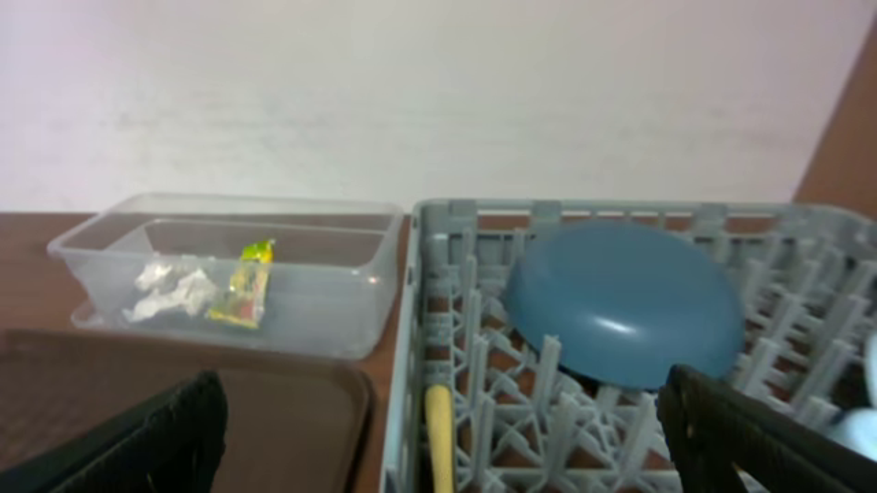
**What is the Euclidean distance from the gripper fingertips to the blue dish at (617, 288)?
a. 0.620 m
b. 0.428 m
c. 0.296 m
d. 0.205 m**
c

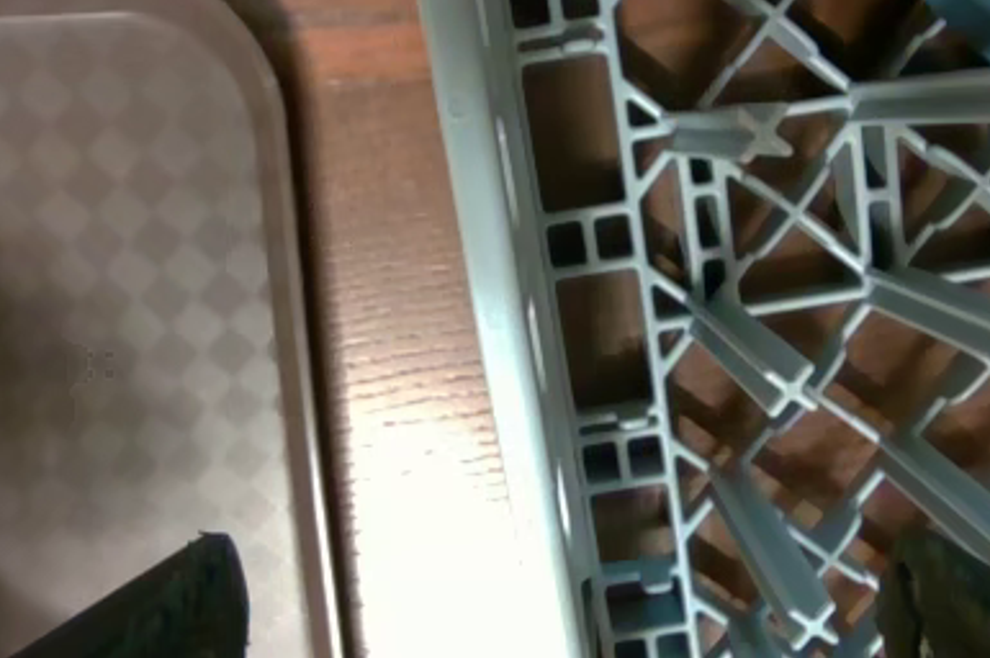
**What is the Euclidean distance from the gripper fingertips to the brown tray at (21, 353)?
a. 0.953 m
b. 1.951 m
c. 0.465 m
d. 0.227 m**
d

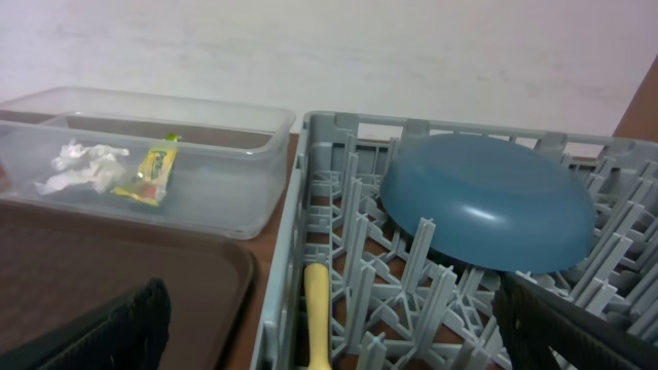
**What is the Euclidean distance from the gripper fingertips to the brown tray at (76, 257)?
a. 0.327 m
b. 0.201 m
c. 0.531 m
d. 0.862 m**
a

